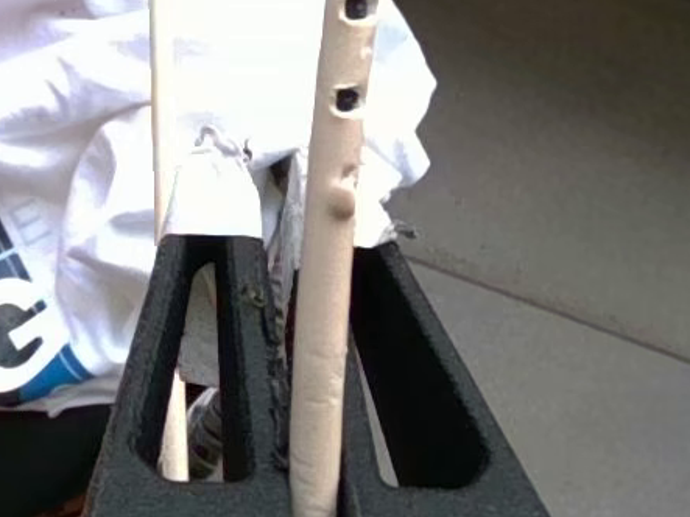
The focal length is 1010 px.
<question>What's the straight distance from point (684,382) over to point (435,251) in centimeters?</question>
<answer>Roughly 17.9cm.</answer>
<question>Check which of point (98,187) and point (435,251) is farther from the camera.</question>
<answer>Point (435,251).</answer>
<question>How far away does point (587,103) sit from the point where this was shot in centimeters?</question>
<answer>Roughly 71.9cm.</answer>
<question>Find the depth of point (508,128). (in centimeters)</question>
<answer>Roughly 71.8cm.</answer>
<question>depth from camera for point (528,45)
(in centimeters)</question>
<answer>Roughly 72.3cm.</answer>
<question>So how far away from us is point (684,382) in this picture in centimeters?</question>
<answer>Roughly 70.4cm.</answer>
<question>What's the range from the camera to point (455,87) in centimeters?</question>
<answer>Roughly 72.1cm.</answer>
